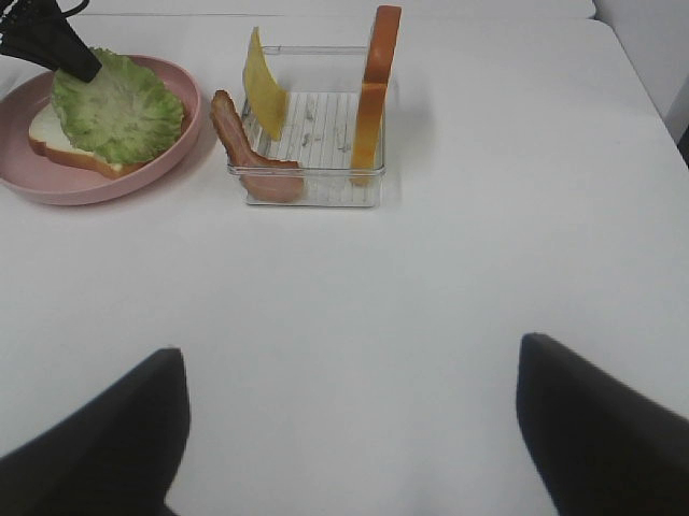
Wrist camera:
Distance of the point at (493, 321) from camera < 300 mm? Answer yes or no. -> No.
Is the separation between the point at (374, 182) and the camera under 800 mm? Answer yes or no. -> Yes.
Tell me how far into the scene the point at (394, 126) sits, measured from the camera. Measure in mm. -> About 546 mm.
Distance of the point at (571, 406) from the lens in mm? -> About 96 mm.
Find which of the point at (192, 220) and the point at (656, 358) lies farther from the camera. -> The point at (192, 220).
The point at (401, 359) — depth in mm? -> About 382 mm.
